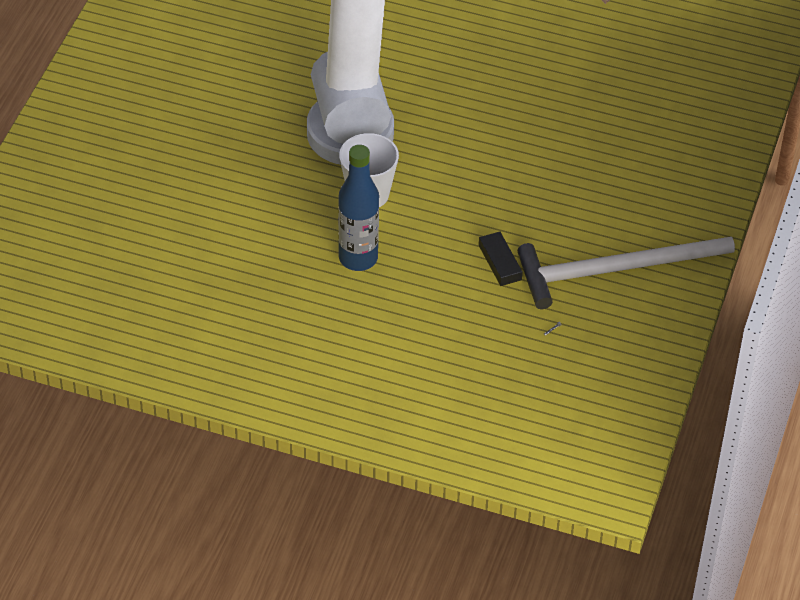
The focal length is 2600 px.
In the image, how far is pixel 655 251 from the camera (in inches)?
154.68

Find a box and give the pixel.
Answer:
(500, 258)

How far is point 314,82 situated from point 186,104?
0.231 meters

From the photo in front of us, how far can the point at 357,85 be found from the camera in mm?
3966

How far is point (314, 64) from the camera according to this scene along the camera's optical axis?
4.046 m

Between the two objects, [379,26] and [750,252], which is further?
[750,252]

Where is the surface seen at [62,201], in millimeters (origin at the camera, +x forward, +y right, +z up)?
(4005, -520, 152)

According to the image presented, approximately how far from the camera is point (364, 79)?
3.961 meters

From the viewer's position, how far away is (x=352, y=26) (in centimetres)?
387.2

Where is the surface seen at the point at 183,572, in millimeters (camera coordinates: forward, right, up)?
(4570, -381, -480)

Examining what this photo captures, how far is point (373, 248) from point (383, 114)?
23.2 centimetres

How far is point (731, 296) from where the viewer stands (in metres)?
5.002

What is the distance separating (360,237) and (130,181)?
407 mm

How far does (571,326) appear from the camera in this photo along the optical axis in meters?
3.865

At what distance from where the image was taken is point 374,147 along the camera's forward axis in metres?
4.000

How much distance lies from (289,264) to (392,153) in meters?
0.236
